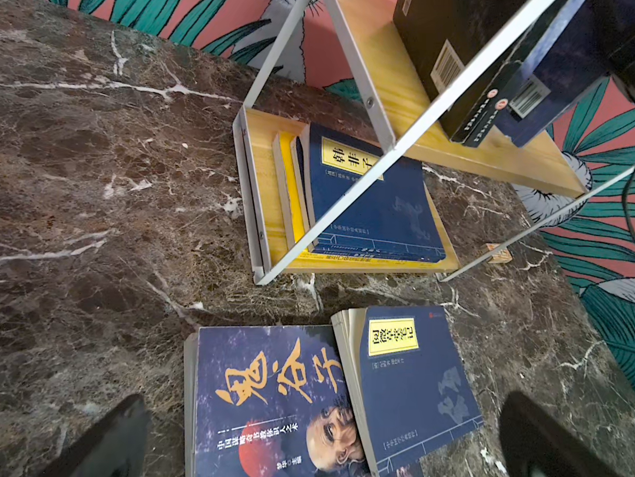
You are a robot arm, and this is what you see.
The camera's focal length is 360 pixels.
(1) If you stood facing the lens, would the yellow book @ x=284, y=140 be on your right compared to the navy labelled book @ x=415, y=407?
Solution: Yes.
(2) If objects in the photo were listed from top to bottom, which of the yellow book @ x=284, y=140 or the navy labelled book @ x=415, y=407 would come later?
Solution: The navy labelled book.
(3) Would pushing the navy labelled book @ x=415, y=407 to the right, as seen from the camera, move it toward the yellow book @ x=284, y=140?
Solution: No.
